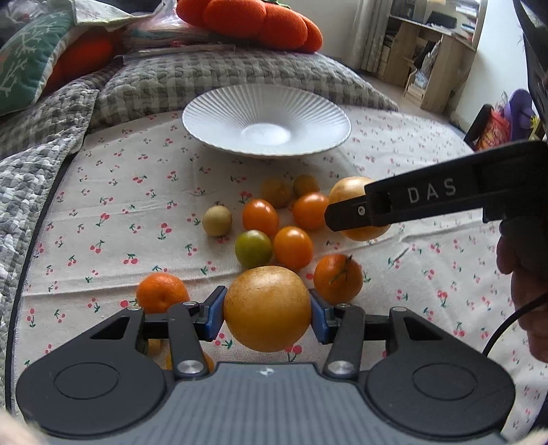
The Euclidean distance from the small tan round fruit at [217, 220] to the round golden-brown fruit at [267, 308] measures 11 cm.
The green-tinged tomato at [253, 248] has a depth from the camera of 19 cm.
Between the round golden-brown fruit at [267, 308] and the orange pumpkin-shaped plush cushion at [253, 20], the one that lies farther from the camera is the orange pumpkin-shaped plush cushion.
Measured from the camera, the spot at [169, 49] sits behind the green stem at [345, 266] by 23 cm.
